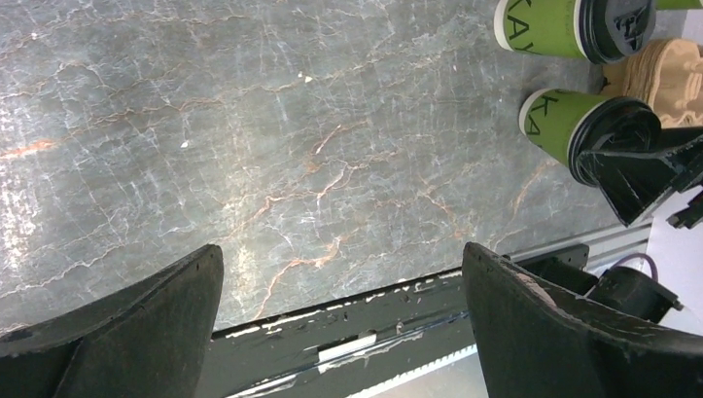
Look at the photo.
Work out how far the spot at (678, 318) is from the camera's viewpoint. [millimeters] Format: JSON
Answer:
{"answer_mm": 463}
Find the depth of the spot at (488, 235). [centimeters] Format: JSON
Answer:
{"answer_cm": 51.7}
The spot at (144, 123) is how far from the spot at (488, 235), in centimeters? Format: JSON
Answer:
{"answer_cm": 39.8}
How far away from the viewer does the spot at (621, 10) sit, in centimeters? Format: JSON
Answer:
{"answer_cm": 34.7}
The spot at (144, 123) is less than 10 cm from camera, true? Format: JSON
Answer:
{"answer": false}
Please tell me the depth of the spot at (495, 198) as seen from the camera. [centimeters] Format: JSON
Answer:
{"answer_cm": 50.6}
